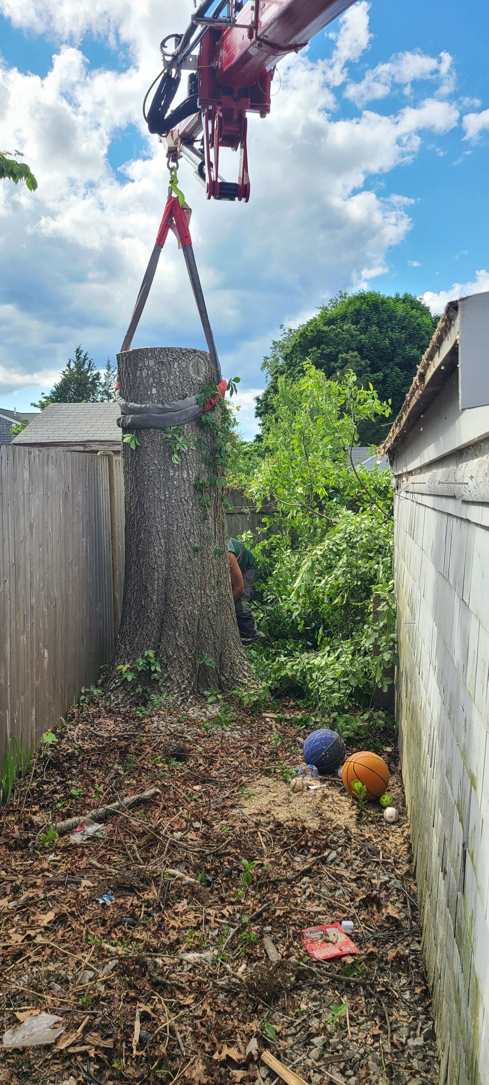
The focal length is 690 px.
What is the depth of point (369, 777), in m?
4.238
